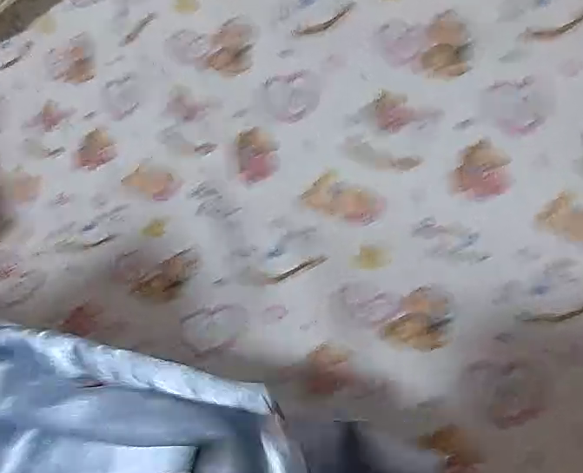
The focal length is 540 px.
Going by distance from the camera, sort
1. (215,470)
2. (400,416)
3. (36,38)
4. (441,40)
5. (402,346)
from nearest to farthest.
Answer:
(215,470)
(400,416)
(402,346)
(441,40)
(36,38)

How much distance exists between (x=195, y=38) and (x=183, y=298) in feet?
0.560

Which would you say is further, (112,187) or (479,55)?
(112,187)

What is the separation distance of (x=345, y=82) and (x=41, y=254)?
8.29 inches

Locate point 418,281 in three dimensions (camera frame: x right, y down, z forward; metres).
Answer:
(0.059, 0.020, 0.245)

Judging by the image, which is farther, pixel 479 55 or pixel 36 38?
pixel 36 38

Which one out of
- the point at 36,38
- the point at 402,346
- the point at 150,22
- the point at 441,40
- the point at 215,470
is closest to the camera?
the point at 215,470

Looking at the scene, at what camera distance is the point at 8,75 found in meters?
0.381

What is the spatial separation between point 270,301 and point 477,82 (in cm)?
16.1

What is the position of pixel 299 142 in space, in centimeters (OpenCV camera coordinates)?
(0.5, -5.5, 31.2)

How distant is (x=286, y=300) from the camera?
245 millimetres

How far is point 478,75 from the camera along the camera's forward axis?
0.269 meters

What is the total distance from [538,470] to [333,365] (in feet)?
0.303

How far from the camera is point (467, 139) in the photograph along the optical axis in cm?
27.9

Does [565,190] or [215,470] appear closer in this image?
[215,470]

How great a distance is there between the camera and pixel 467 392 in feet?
0.639

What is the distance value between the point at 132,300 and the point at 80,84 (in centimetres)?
19.2

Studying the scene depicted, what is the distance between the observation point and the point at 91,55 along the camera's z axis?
0.353 metres

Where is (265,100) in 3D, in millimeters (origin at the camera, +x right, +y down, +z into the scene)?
(-15, -83, 316)

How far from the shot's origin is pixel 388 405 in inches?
7.66

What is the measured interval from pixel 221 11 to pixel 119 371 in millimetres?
254

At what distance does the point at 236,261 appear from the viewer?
27.3cm

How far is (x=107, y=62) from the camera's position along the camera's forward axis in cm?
35.0
